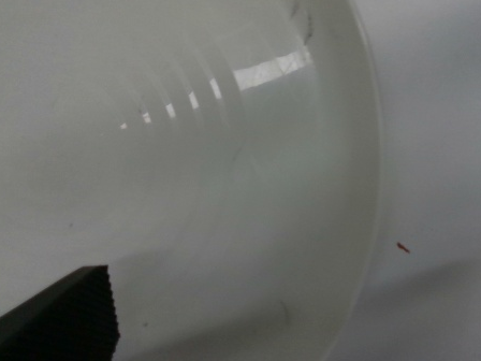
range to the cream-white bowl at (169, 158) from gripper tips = 5.9 centimeters.
